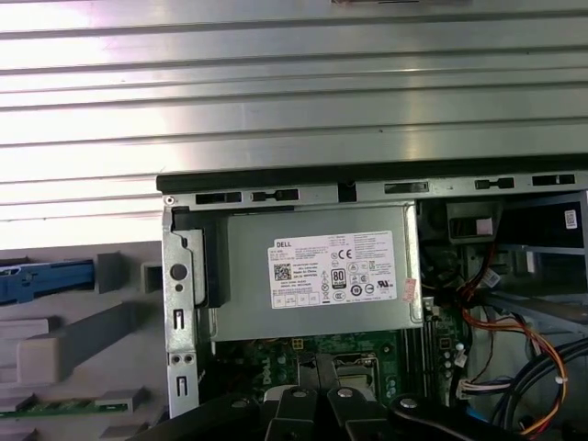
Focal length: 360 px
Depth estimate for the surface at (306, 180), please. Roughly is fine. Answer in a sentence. It's 8 in away.
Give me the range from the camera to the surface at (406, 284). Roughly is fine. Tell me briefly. Around 9 in.
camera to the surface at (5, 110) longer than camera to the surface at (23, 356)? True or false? True.
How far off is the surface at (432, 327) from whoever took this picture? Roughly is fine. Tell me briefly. 14 in, roughly.
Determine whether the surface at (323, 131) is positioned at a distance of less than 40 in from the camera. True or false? True.
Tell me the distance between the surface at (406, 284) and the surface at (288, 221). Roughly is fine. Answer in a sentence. It comes to 3 in.
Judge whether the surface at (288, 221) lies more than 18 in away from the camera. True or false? False.
